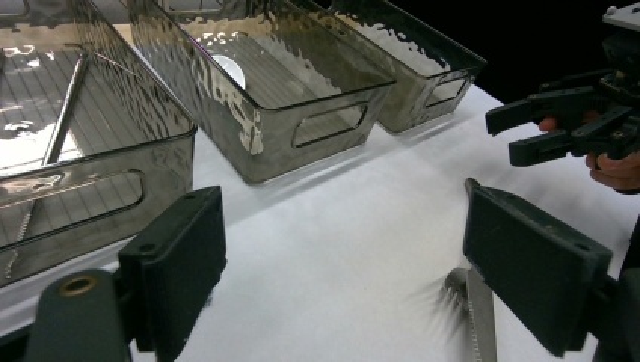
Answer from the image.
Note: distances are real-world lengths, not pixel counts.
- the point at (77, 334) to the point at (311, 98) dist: 359 mm
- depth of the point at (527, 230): 75 mm
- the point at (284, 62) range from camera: 420 mm
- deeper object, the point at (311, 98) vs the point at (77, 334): the point at (311, 98)
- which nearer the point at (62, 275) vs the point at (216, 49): the point at (62, 275)
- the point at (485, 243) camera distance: 89 mm
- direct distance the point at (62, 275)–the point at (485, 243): 216 mm
